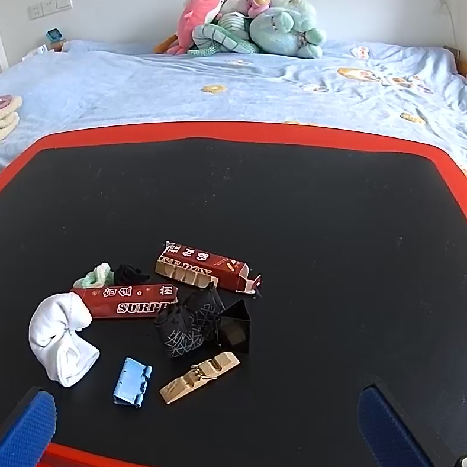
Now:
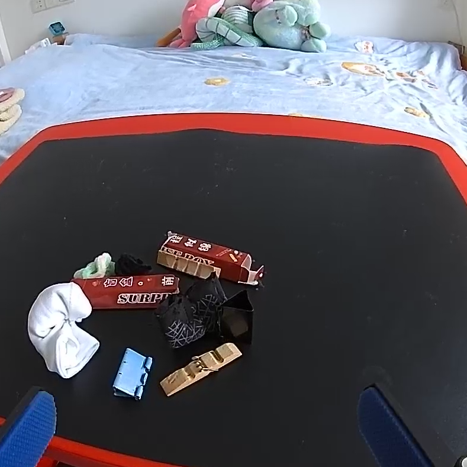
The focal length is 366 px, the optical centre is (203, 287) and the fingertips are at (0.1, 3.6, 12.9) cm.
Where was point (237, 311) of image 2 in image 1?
[234, 320]
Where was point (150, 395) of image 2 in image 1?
[150, 403]
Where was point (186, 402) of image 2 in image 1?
[185, 409]
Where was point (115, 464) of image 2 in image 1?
out of view
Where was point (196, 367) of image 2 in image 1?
[195, 376]
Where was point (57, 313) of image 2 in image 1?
[57, 323]
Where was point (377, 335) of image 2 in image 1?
[372, 344]
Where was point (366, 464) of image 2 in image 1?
out of view
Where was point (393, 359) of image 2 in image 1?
[388, 367]
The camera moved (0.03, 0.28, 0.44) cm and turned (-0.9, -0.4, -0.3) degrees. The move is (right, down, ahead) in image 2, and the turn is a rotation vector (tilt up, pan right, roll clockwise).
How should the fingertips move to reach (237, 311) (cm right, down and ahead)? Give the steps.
Match in image 1: (234, 320)
Lens distortion: small
Without the rotation = (234, 320) rotated by (0.9, 0.4, 0.3) degrees = (236, 314)
Disparity in y = 314 - 311 = 3 px, too small to triangulate
Estimated depth ≈ 25.0 cm
Right of the camera = (x - centre x) · depth / focal length = (237 - 203) · 25.0 / 366 = 2.3 cm
Down from the camera = (y - centre y) · depth / focal length = (311 - 287) · 25.0 / 366 = 1.6 cm
From the fingertips = (right, down, depth) - fingertips = (2.3, 1.6, 25.0) - (0.1, 3.6, 12.9) = (2.2, -2.0, 12.1) cm
If I closed now, would that point be between the fingertips? no
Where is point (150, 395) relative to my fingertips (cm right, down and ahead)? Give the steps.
Match in image 1: (150, 403)
Lens distortion: small
Without the rotation = (150, 403) rotated by (0.9, 0.4, 0.3) degrees = (152, 396)
Disparity in x = 152 - 150 = 2 px, too small to triangulate
Estimated depth ≈ 24.0 cm
Right of the camera ≈ -3.6 cm
Down from the camera ≈ 7.3 cm
From the fingertips = (right, down, depth) - fingertips = (-3.6, 7.3, 24.0) - (0.1, 3.6, 12.9) = (-3.7, 3.7, 11.1) cm
If I closed now, would that point be between the fingertips? no
